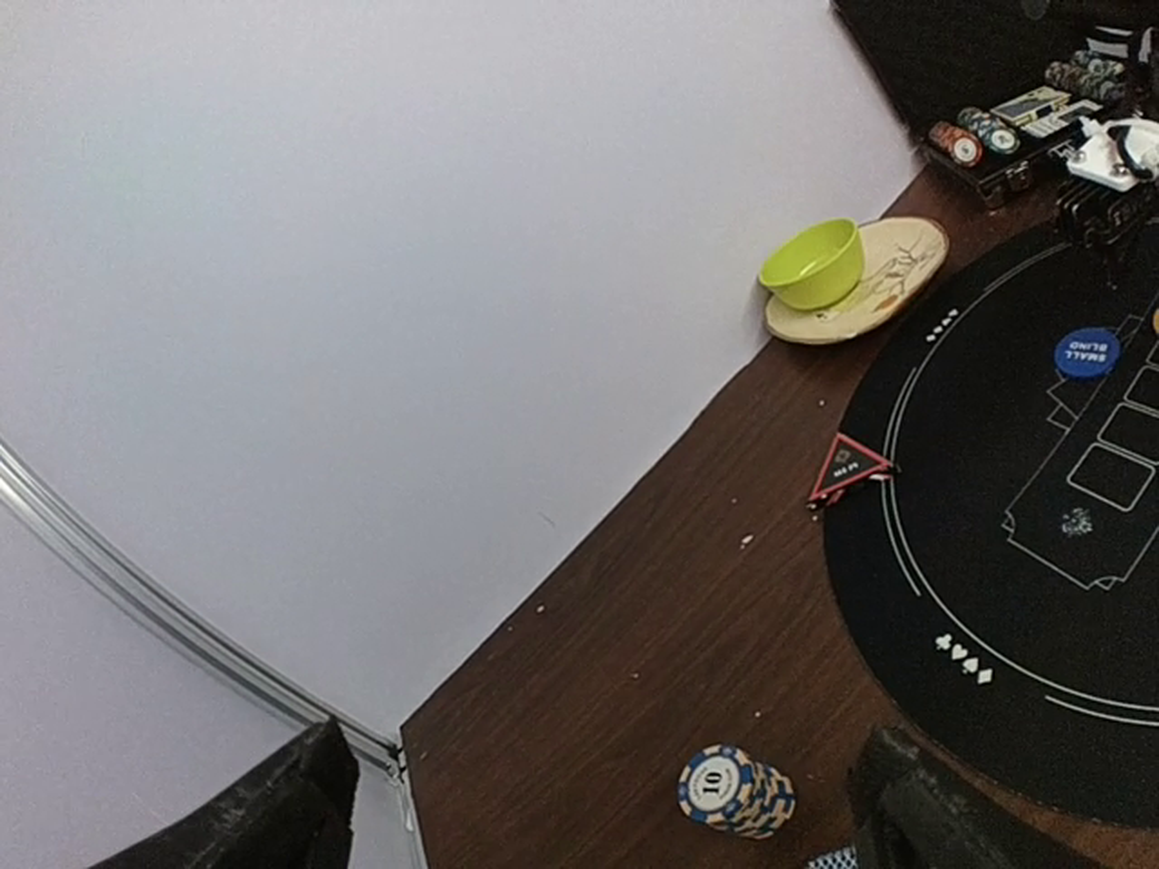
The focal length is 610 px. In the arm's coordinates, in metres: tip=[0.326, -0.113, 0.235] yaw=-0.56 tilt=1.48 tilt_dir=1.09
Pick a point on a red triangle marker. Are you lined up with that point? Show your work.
Red triangle marker: pixel (852, 460)
Spot straight below the gripper: below the picture
Offset right in the picture ≈ 0.061 m
Offset up in the picture ≈ 0.289 m
Picture right, in the arm's axes = (cos(yaw), sin(yaw)) = (cos(-0.56), sin(-0.56)) = (0.847, -0.531)
Picture up, in the arm's axes = (-sin(yaw), cos(yaw)) = (0.531, 0.847)
Move = offset right × picture right + offset up × picture up = 0.061 × (0.847, -0.531) + 0.289 × (0.531, 0.847) = (0.205, 0.212) m
Goal = tip + move = (0.326, -0.113) + (0.205, 0.212) = (0.531, 0.099) m
Distance to move = √(0.205² + 0.212²) = 0.295 m
Lined up (within 0.02 m)? 0.295 ≥ 0.02, so no
